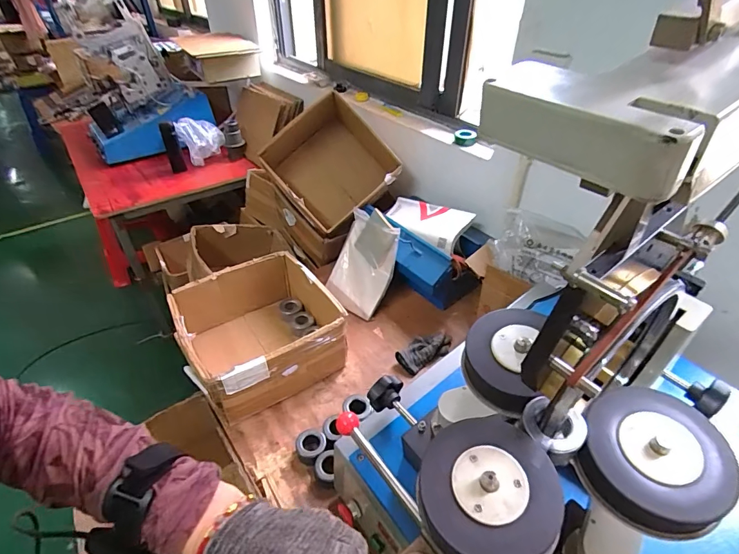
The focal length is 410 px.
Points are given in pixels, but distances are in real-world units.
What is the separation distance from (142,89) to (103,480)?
6.307 ft

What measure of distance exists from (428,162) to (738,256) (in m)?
0.83

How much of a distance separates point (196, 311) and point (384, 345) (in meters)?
0.55

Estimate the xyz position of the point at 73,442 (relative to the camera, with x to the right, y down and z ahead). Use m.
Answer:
(-0.230, 0.129, 0.316)

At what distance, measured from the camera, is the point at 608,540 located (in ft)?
1.42

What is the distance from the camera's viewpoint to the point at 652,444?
0.40 meters

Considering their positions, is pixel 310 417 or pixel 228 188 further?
pixel 228 188

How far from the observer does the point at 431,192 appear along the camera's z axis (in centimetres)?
136.5

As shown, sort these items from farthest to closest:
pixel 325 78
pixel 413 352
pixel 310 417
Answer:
pixel 325 78, pixel 413 352, pixel 310 417

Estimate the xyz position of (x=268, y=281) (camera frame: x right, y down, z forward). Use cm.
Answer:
(-27.9, 1.4, 112.5)

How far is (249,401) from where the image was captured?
0.87m

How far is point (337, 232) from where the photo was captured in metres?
1.25

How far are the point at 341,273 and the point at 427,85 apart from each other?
0.66 m

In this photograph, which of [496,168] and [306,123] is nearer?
[496,168]

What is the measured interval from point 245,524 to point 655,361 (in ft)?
1.85

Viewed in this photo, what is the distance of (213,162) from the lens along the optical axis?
1.84m

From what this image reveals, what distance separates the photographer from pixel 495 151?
110.7 centimetres

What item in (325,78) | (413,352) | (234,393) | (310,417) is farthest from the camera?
(325,78)

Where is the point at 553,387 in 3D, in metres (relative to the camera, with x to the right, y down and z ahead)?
(0.194, 0.116, 0.428)

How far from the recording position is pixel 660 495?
0.38 m

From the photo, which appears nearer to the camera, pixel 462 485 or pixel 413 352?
pixel 462 485

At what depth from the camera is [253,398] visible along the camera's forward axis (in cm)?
86.5

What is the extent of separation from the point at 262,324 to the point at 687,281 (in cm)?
93.1
